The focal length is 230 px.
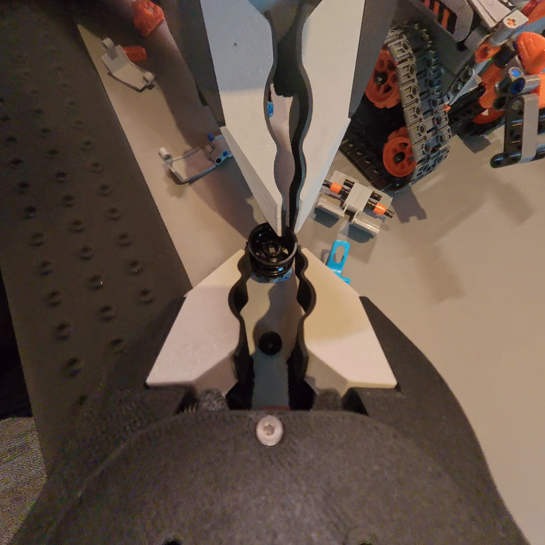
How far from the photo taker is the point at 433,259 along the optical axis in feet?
0.614

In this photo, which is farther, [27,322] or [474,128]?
[474,128]

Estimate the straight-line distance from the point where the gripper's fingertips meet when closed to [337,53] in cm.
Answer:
9.9

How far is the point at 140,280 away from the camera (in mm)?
147

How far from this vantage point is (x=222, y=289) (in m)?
0.097

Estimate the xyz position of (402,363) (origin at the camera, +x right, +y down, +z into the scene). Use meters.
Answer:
(0.039, 0.027, 0.068)

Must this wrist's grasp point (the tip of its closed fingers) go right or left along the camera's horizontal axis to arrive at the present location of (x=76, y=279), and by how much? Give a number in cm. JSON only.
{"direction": "left", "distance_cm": 12.3}

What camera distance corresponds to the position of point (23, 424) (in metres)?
0.763

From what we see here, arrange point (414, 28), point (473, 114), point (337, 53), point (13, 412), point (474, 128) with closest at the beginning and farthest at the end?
point (337, 53) < point (414, 28) < point (473, 114) < point (474, 128) < point (13, 412)

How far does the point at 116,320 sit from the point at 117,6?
34.5cm

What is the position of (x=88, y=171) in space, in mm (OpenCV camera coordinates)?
(-134, -74, 167)

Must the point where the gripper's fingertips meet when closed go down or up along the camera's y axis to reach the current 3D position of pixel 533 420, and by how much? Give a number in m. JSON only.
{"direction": "down", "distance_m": 0.115}

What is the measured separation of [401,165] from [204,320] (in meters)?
0.200

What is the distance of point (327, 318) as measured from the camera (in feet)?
0.274

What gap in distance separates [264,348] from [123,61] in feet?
0.969

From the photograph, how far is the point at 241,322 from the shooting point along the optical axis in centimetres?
8.1

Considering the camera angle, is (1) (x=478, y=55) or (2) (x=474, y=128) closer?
(1) (x=478, y=55)

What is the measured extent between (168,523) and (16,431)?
1.202 meters

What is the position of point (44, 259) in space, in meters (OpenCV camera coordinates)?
(-0.144, -0.008, 0.145)

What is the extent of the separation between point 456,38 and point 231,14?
0.126 metres

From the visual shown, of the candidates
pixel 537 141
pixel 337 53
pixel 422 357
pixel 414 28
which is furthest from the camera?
pixel 414 28

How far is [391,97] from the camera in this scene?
16.7 centimetres

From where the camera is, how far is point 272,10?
0.099m

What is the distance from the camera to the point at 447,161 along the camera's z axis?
21.9cm

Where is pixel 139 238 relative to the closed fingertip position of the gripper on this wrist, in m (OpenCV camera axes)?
(-0.092, -0.008, 0.004)

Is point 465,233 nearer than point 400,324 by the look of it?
No

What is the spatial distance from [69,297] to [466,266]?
0.287 meters
